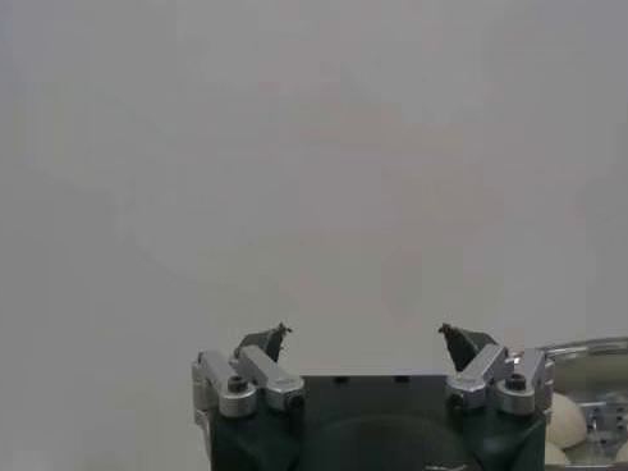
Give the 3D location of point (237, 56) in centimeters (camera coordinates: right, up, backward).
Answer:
(-10.6, 24.7, -59.1)

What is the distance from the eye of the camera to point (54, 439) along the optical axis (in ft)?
2.064

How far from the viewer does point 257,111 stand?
1.959ft

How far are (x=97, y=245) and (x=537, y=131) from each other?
667 millimetres

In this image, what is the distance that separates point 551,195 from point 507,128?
0.421ft

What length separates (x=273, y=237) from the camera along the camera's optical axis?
0.614 meters

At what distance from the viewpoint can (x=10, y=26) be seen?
1.887ft

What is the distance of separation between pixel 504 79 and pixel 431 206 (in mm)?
220

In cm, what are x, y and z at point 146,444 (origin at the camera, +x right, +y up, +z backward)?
(-24.8, -31.0, -63.7)

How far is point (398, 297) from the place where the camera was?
63.4 centimetres

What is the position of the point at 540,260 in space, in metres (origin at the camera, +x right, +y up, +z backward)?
(0.362, -0.040, -0.647)

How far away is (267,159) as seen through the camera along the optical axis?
0.603 meters

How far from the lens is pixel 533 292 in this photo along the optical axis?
0.654 metres

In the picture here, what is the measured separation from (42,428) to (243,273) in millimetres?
365

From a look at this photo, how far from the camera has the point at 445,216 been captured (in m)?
0.627

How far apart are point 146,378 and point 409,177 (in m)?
0.485

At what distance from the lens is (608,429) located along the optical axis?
16.19 inches

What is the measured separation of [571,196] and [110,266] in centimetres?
70.0
